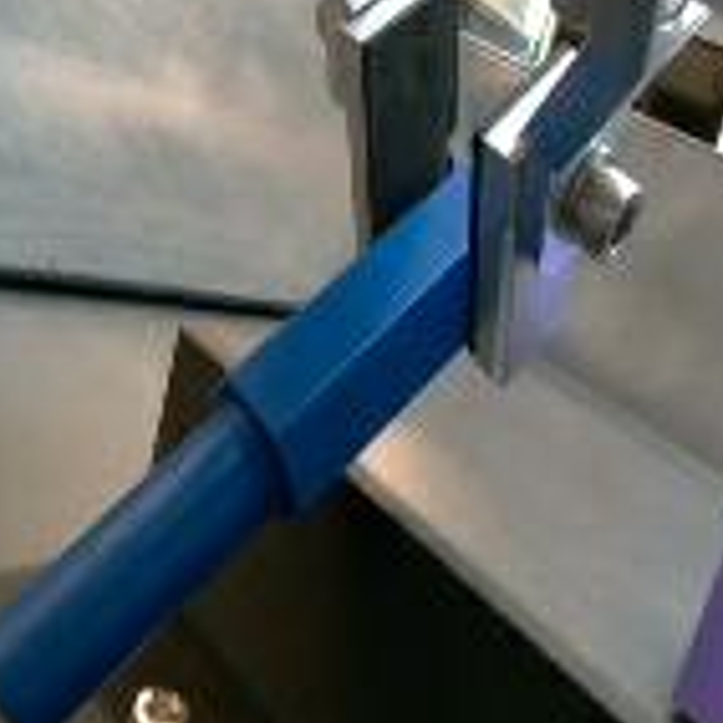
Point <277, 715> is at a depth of 151 millimeters.
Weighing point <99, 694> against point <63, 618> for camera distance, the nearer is point <63, 618>.
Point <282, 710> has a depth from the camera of 151 millimeters.
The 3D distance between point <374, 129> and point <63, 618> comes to 77 millimeters.
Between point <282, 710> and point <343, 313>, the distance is 61 millimeters.
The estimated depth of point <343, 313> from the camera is 131 millimeters.
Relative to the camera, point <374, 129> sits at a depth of 139 millimeters.
